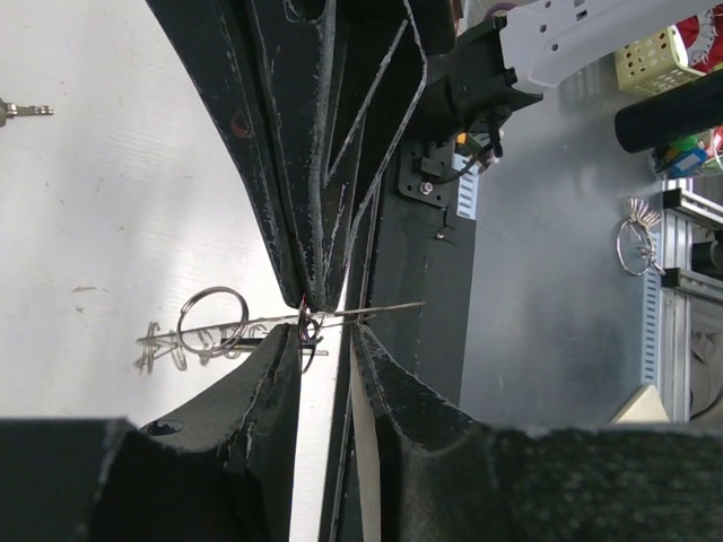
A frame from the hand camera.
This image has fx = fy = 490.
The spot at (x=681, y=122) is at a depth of 679 mm.
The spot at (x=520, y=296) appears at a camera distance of 611 mm.
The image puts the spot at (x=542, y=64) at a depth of 406 mm.
